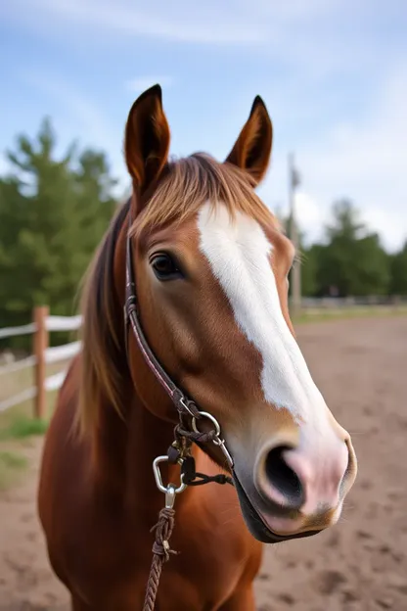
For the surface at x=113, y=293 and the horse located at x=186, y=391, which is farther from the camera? The surface at x=113, y=293
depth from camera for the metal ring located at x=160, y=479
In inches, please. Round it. 48 inches
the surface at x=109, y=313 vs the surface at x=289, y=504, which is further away The surface at x=109, y=313
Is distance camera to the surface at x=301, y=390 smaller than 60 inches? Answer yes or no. Yes
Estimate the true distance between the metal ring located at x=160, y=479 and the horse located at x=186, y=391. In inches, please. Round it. 9 inches
